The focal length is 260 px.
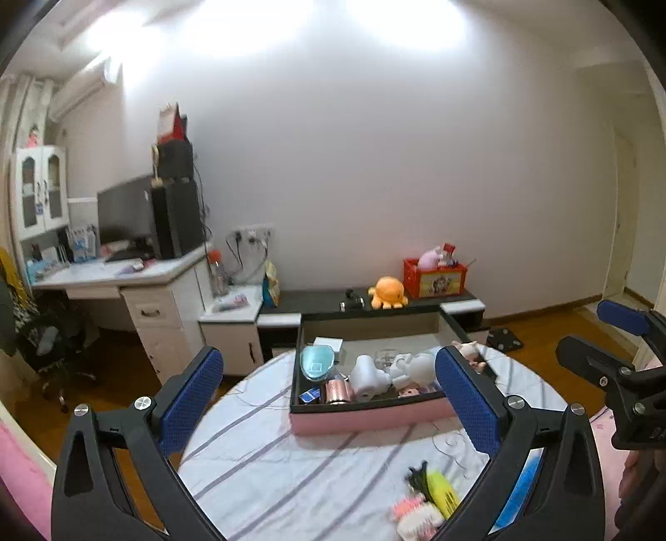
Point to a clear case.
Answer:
(317, 361)

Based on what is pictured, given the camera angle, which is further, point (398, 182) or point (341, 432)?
point (398, 182)

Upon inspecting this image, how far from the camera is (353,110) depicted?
1.175 m

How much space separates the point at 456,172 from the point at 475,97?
0.568 metres

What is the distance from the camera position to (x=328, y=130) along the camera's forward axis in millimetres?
1210

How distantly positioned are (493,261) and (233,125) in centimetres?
182.8

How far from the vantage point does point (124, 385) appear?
1.130 meters

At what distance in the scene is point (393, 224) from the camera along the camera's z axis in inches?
54.48

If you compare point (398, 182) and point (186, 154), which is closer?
point (186, 154)

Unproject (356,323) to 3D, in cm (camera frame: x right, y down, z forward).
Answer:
(5.8, 9.5, 47.9)

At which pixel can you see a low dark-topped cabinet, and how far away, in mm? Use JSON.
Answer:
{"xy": [324, 298], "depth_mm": 1375}

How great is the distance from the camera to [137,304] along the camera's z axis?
0.907 m

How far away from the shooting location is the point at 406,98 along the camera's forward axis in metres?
1.150

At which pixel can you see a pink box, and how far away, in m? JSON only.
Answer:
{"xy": [366, 418], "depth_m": 0.272}

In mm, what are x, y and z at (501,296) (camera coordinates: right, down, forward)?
(1296, 172, 1571)

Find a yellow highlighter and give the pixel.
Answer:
[443,489]

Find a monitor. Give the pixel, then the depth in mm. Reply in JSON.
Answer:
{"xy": [125, 212], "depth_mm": 1126}

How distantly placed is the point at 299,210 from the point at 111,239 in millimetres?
1201

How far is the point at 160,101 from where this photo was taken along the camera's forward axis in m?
1.071

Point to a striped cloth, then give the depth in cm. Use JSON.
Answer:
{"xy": [270, 458], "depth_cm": 24.2}

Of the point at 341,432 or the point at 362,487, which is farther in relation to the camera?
the point at 341,432

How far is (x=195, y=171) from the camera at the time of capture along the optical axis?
123.9cm

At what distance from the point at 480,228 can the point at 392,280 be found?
2.472 feet
